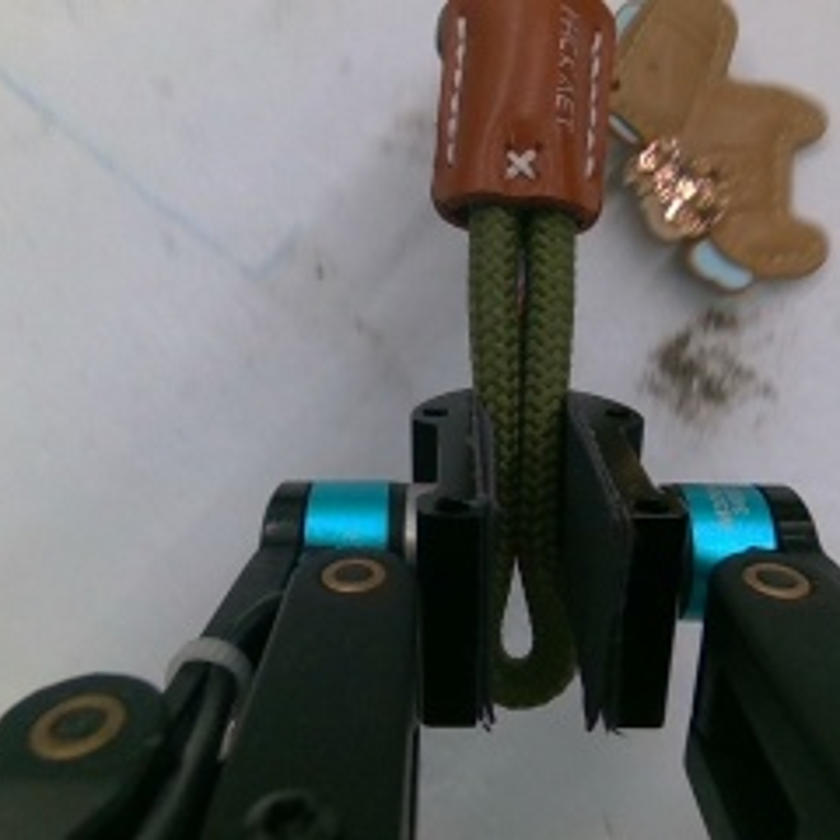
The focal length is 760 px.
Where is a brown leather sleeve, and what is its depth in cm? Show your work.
Position in the image: (526, 47)
Endpoints: (444, 106), (608, 117)
Apparent size = √((608 - 444)² + (117 - 106)²) = 164 px
Real size ≈ 2.0 cm
Depth = focal length · real size / apparent size = 760 · 2.0 / 164 = 9.3 cm
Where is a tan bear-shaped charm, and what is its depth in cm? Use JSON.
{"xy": [719, 131], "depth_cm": 13.8}
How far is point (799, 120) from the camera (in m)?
0.141
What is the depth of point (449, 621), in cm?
7.3
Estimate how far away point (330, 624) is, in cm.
6.1
